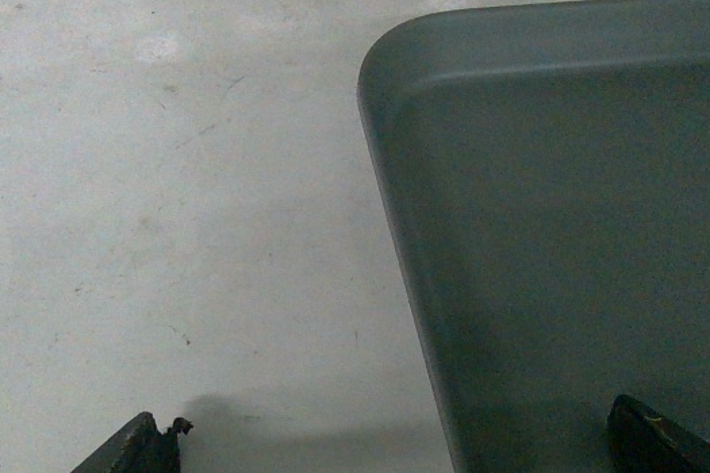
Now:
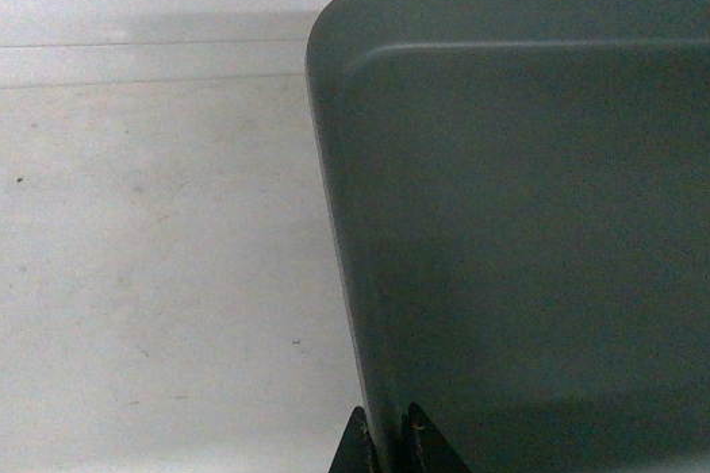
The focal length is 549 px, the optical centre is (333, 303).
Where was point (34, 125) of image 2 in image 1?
[20, 6]
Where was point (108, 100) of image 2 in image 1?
out of view
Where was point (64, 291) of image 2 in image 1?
[56, 238]
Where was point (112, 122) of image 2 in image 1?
[131, 0]
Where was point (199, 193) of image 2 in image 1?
[261, 93]
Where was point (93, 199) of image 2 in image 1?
[104, 103]
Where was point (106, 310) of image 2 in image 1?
[122, 267]
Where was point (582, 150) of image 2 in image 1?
out of view
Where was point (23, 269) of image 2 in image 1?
out of view
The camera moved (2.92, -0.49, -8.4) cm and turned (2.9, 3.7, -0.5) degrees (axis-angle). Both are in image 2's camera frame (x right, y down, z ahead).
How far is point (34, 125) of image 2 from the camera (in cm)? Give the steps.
Match in image 1: (20, 6)
Lens distortion: small
With the camera's turn undone = (20, 6) rotated by (-2.9, -3.7, 0.5) degrees = (-17, 27)
Parallax in y = 27 - 125 = -98 px
Pixels from centre = 27 - 303 = -276 px
Depth = (focal length * move down - pixels from centre * move ahead) / parallax = (549 * (-0.49) - (-276) * (-8.4)) / (-98) = (-269.01 - 2318.4) / (-98) = -2587.41 / (-98) = 26.4 cm
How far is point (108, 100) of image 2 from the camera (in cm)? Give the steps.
Match in image 1: out of view, so can't triangulate
Depth ≈ 27.9 cm
